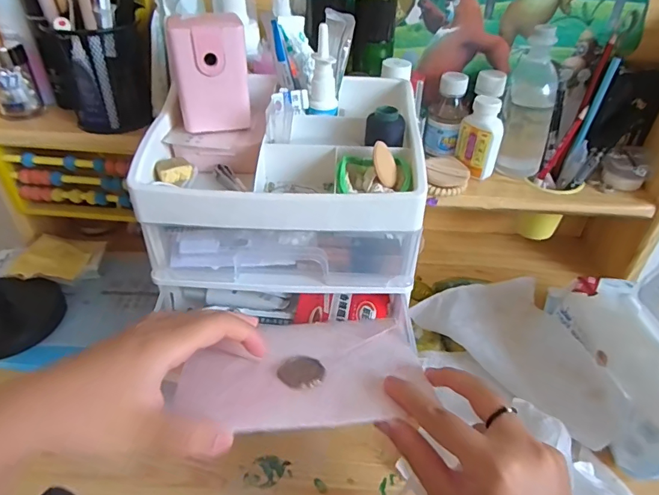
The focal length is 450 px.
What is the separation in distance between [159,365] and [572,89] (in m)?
0.510

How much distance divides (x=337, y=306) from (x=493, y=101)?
0.270 metres

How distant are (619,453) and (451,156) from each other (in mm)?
326

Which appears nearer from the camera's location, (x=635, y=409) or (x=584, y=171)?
(x=635, y=409)

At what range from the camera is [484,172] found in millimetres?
505

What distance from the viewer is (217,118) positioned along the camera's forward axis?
0.369 m

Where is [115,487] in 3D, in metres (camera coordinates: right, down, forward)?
(-0.172, 0.193, 0.365)

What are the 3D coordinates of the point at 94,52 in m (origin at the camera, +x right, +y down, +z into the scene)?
(-0.222, -0.184, 0.428)

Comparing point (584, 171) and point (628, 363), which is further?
point (584, 171)

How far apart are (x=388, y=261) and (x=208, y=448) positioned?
0.190 meters

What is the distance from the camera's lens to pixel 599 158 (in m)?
0.495

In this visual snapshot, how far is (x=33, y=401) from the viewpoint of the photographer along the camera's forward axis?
22.0 centimetres

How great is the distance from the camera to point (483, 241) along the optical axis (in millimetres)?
641

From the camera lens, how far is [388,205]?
321mm

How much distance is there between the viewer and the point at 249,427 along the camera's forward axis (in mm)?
252

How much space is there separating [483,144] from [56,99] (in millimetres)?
484

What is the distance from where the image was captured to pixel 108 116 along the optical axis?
1.522 feet

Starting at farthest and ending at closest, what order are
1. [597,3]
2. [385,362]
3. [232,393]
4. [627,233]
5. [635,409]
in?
[627,233], [597,3], [635,409], [385,362], [232,393]

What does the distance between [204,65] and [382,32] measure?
0.201 meters

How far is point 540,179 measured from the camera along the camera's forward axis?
520mm

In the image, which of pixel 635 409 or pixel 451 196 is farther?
pixel 451 196

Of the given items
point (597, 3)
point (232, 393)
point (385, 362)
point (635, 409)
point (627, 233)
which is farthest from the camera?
point (627, 233)

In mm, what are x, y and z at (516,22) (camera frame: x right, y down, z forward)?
(198, -237, 479)
